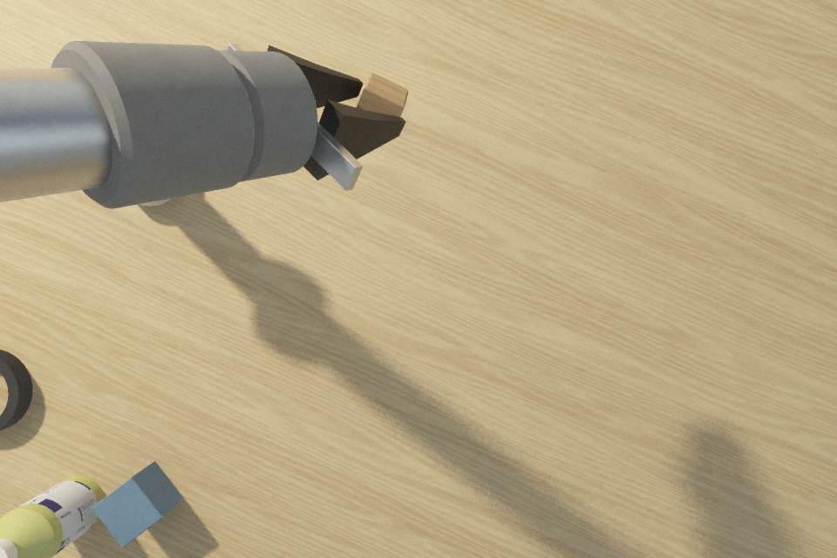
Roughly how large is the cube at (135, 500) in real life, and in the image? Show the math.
True size ≈ 5.5 cm
Endpoints: (122, 483), (153, 523)
Apparent size = √((153 - 122)² + (523 - 483)²) = 51 px
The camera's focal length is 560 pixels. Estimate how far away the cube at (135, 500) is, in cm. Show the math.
Depth = focal length × true size / apparent size = 560 × 5.5 / 51 = 60.4 cm
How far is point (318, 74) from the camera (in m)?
0.318
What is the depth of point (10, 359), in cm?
66.0
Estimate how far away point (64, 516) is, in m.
0.599
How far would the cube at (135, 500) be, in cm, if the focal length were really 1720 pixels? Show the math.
Depth = focal length × true size / apparent size = 1720 × 5.5 / 51 = 185.5 cm
